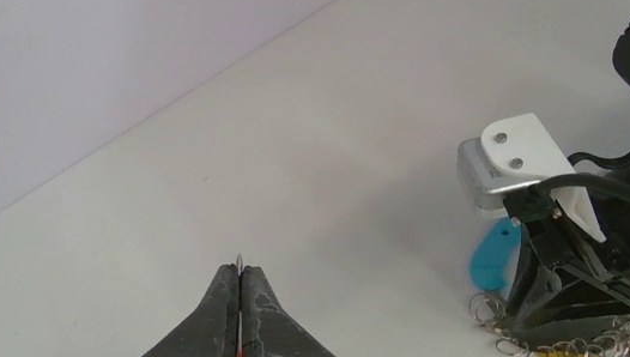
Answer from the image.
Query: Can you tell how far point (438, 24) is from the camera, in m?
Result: 0.716
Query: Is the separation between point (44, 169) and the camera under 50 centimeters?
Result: no
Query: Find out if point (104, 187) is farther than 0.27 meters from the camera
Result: yes
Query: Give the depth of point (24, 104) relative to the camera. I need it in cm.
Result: 59.8
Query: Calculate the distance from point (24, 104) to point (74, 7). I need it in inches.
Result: 5.2
